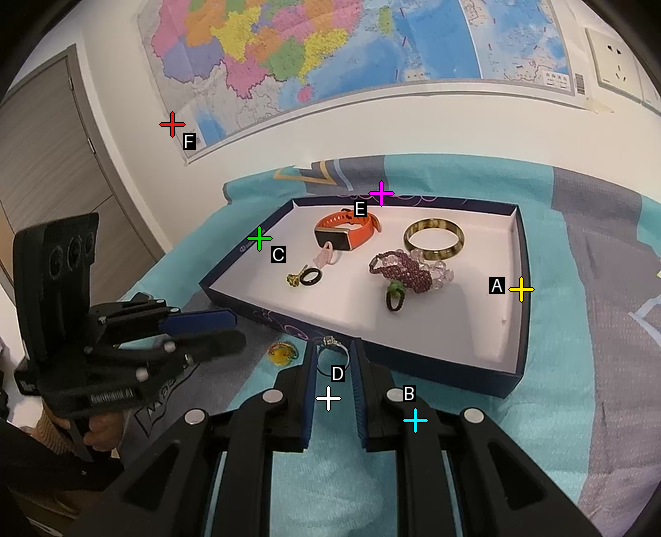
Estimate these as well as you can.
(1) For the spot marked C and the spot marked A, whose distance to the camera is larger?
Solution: spot marked C
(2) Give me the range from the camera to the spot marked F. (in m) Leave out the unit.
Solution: 0.537
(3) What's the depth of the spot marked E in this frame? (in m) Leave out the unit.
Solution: 0.372
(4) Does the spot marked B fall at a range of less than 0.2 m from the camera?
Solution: yep
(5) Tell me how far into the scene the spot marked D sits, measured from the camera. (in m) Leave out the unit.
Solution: 0.158
